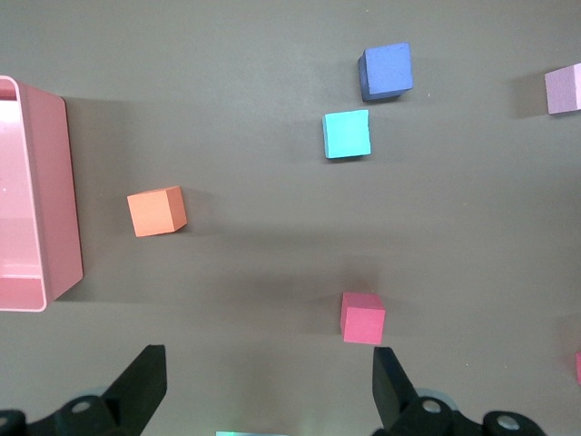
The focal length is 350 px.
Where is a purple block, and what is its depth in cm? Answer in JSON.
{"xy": [564, 82], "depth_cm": 48.6}
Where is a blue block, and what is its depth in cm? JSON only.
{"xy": [386, 77], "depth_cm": 46.5}
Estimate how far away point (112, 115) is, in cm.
54.3
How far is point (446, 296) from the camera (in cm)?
58.5
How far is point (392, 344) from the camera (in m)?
0.604
